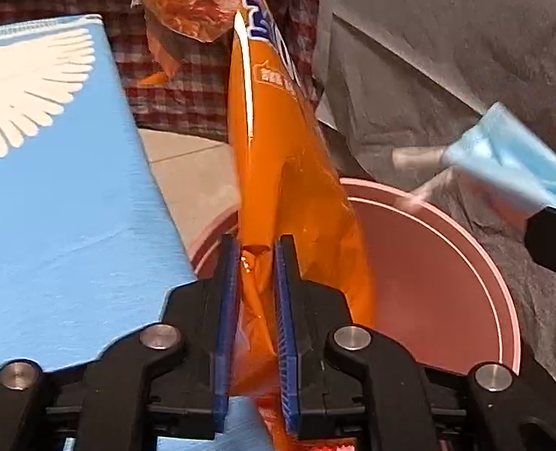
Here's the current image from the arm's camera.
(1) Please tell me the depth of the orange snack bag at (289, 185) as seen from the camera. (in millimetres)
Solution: ~134 mm.
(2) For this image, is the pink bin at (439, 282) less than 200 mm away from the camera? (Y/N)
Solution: N.
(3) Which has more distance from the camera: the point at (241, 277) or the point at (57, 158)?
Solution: The point at (57, 158).
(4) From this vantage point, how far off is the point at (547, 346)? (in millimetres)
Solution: ~326 mm.
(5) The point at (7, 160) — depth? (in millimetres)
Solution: ~282 mm.
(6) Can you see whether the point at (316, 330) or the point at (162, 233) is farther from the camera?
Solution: The point at (162, 233).
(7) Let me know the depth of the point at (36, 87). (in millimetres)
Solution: ~329 mm.
